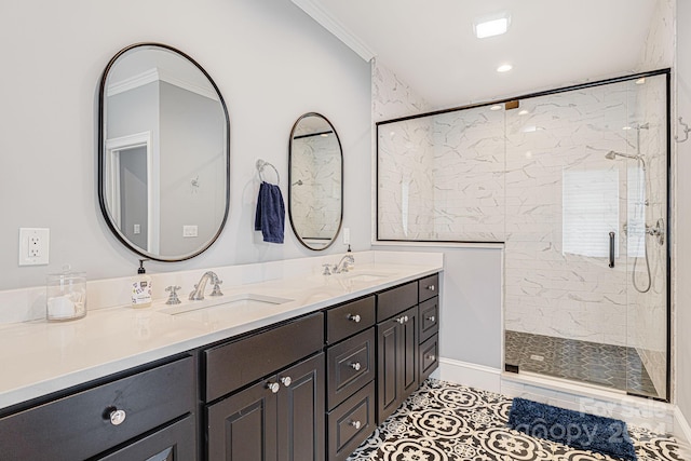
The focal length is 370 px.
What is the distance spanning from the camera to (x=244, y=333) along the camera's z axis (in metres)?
1.13

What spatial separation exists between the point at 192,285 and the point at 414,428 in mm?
1450

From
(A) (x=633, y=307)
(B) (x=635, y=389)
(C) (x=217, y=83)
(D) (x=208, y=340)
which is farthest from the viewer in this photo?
(A) (x=633, y=307)

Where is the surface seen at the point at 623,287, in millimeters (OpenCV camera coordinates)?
(2204, 454, 2932)

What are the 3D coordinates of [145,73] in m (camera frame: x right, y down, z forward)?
(-0.80, -0.63, 1.48)

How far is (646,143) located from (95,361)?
121 inches

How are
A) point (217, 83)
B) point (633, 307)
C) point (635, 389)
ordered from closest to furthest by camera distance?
point (217, 83) < point (635, 389) < point (633, 307)

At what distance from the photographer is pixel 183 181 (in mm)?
1622

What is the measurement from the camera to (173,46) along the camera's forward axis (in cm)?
159

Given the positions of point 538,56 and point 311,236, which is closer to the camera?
point 311,236

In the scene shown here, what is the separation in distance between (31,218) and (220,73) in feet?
3.39

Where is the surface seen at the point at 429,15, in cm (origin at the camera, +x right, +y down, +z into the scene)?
(56, -144, 247)

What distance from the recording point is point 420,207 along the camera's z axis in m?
3.54

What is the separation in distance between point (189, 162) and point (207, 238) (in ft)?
1.15

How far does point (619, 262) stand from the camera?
2.79m

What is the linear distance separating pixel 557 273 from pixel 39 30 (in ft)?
12.4

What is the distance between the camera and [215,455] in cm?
101

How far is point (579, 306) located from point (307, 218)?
2648mm

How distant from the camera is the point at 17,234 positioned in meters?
1.14

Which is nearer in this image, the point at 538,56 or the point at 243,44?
the point at 243,44

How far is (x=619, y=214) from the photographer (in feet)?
8.77

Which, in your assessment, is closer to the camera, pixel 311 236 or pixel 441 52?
pixel 311 236

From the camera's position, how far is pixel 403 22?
8.40 ft
